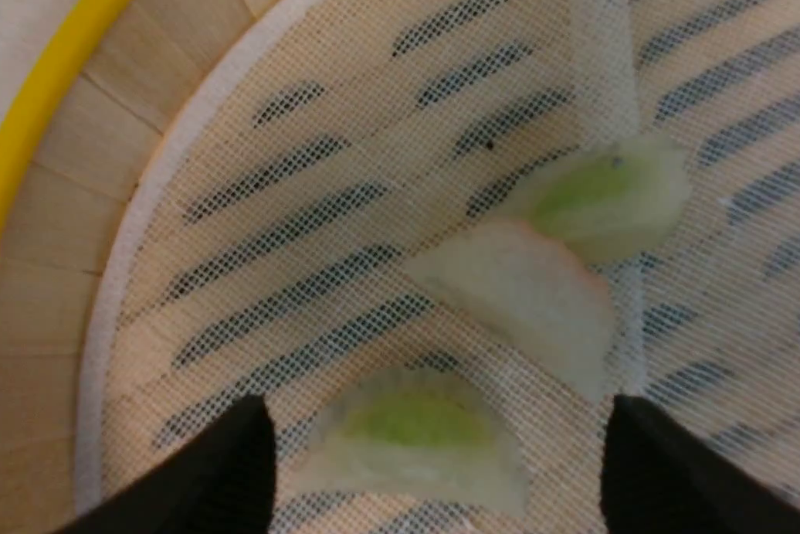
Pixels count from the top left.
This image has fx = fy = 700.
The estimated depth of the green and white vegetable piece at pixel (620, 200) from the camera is 14.7 cm.
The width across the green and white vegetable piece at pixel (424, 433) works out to 2.5 cm.
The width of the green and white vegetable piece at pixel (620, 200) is 2.4 cm.
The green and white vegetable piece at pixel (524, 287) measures 2.3 cm across.
